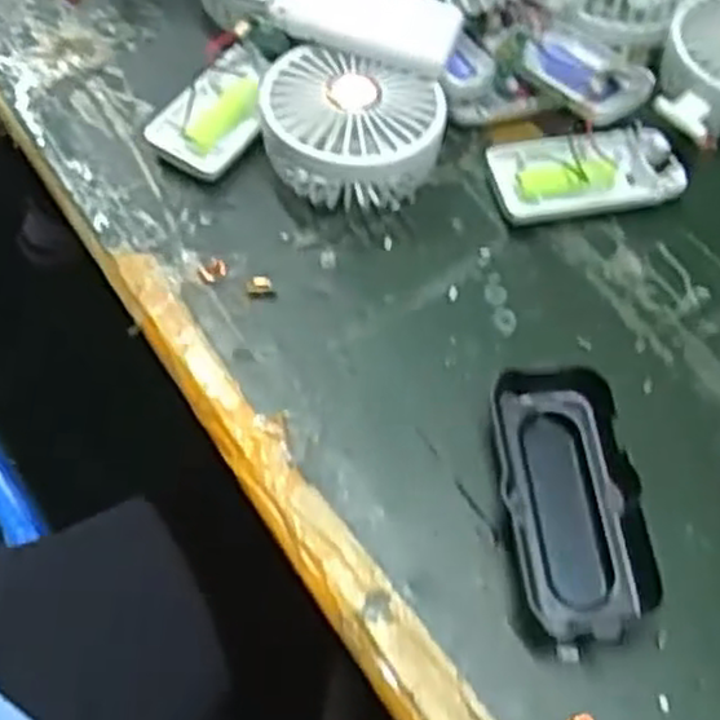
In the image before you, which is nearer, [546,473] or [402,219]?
[546,473]

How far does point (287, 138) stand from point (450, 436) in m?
0.15

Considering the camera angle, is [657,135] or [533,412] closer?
[533,412]

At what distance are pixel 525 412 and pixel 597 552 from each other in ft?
0.21

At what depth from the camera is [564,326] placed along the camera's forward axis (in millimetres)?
423

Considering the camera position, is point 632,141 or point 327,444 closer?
point 327,444

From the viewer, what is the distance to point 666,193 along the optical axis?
44.9 centimetres

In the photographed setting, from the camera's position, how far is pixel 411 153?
1.395 ft

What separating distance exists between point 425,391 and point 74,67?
269 millimetres

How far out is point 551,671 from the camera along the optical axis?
348 millimetres

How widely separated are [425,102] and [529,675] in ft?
0.85

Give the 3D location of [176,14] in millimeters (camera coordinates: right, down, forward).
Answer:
(-107, -200, 536)

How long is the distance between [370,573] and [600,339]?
0.493ft

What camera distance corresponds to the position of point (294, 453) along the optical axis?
15.49 inches

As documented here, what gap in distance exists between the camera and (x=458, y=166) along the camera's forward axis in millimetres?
473

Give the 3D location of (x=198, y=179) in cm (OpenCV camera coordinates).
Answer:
(-8.1, -9.1, 46.5)

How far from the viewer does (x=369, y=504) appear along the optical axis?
0.38 m

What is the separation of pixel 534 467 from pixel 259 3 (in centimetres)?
27.9

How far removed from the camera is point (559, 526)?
370mm

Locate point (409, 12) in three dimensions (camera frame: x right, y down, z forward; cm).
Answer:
(2.4, -16.9, 44.8)

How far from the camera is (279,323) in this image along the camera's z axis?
426 mm
